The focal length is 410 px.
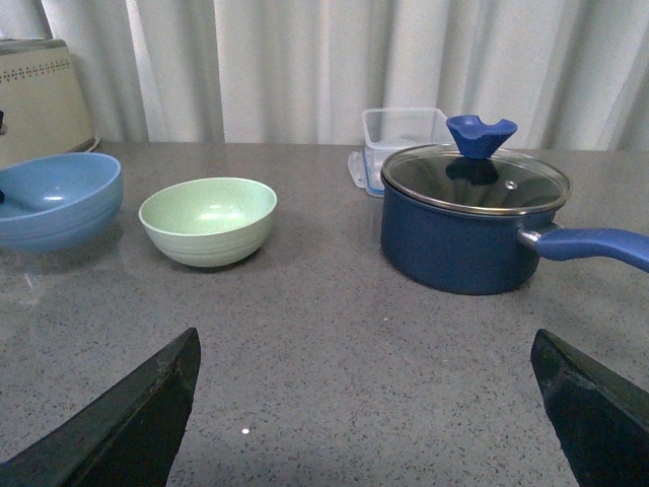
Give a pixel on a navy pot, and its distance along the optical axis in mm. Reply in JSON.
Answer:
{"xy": [461, 238], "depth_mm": 332}

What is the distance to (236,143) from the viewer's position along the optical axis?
0.775 metres

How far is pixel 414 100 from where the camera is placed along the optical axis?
0.710m

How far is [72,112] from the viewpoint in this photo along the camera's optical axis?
67.0cm

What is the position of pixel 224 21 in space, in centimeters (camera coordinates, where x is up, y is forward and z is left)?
(37.4, 66.2, 16.6)

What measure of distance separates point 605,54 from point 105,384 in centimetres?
85.8

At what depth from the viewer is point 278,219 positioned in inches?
19.53

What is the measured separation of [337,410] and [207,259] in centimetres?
18.6

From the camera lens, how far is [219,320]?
33.6cm

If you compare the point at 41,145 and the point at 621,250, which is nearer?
the point at 621,250

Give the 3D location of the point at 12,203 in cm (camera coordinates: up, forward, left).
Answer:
(4.7, 41.5, 32.4)

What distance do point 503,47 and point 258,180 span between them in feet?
1.524

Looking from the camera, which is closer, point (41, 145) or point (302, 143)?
point (41, 145)

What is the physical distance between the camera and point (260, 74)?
710 mm

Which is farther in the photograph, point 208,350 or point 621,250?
point 208,350

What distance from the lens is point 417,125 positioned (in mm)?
724

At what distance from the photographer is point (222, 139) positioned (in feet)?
2.607

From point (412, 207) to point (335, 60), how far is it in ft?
1.466
